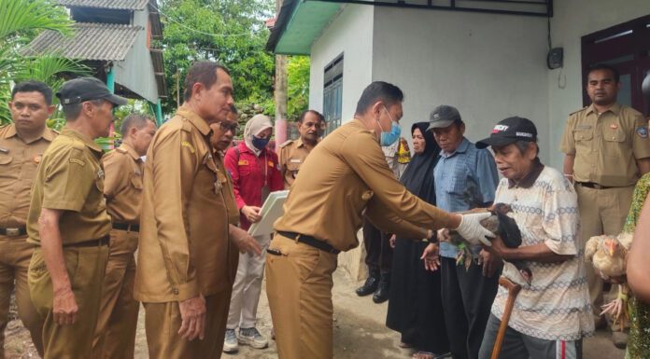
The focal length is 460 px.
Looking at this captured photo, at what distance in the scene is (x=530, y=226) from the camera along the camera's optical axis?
7.70ft

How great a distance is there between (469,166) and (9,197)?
132 inches

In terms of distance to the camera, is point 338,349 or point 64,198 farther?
point 338,349

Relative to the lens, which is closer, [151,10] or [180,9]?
[151,10]

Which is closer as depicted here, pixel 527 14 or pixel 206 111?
pixel 206 111

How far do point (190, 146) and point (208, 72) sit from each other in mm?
435

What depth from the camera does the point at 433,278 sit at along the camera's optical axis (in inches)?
158

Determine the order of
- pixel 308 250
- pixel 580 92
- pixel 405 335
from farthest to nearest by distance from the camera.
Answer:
pixel 580 92, pixel 405 335, pixel 308 250

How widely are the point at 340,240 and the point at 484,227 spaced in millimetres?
744

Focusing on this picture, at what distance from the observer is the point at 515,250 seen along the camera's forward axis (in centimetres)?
231

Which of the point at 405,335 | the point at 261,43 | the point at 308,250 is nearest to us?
the point at 308,250

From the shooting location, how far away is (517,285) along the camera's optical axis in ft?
7.63

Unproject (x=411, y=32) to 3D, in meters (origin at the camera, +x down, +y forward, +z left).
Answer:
(-1.77, 5.59, -1.04)

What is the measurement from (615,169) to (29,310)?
15.0 ft

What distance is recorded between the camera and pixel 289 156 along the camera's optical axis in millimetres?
4984

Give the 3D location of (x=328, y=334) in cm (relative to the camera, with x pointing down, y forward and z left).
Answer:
(79, 237, -2)

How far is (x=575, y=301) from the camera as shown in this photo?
2.23 m

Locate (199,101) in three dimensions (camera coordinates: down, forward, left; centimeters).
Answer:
(-41, 244, 66)

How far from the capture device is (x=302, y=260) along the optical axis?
2.34 m

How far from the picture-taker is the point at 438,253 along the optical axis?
3436mm

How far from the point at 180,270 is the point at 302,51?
9038 millimetres

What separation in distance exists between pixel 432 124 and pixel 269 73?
19.9 meters

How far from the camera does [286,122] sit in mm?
11312
